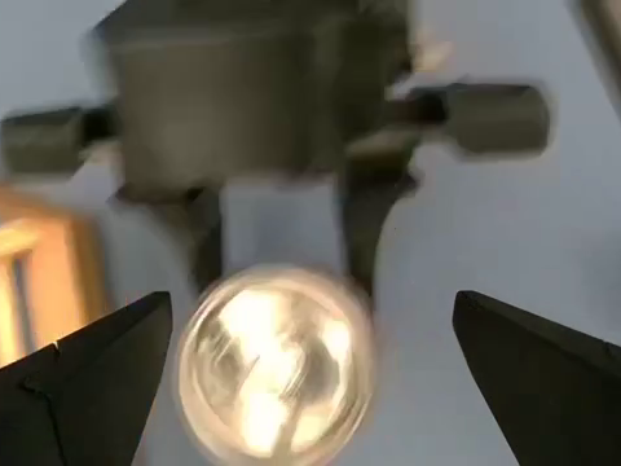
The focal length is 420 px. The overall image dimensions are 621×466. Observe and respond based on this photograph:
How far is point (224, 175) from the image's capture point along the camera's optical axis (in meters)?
0.10

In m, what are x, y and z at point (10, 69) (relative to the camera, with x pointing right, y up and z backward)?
(-0.218, 0.119, -0.285)

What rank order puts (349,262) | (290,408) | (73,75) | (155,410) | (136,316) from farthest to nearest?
1. (73,75)
2. (155,410)
3. (349,262)
4. (290,408)
5. (136,316)

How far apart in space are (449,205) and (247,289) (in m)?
0.16

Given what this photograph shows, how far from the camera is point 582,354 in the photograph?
0.240ft

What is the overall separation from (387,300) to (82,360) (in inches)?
7.69

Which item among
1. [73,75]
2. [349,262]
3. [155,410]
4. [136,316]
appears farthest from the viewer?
[73,75]

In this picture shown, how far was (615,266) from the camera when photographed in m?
0.24

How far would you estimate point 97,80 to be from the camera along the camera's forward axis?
0.28 metres

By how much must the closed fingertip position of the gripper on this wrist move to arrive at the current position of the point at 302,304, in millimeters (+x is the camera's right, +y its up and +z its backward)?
(-3, -2, -20)

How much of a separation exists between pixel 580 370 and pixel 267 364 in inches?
3.12

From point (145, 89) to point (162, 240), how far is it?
0.17 metres

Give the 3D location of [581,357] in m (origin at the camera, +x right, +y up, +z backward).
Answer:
(0.044, -0.021, -0.072)

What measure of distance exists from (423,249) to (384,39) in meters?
0.17

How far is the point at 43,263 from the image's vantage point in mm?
234

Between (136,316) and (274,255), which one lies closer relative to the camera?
(136,316)

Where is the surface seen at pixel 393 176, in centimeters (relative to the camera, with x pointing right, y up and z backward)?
(3.0, 2.0, -15.5)

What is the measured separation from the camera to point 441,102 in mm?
141

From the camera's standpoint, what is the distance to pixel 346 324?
0.13 metres

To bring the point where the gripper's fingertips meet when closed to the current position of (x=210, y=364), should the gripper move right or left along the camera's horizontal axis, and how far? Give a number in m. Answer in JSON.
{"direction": "left", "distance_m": 0.031}

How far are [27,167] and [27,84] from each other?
18.8 centimetres

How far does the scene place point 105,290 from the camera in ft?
0.81

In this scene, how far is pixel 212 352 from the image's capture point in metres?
0.12

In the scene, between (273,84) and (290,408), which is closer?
(273,84)

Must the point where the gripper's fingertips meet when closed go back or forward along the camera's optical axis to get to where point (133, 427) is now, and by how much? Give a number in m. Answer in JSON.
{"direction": "back", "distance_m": 0.028}

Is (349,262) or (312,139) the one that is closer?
(312,139)

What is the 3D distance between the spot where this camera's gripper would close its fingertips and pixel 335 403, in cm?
3.2
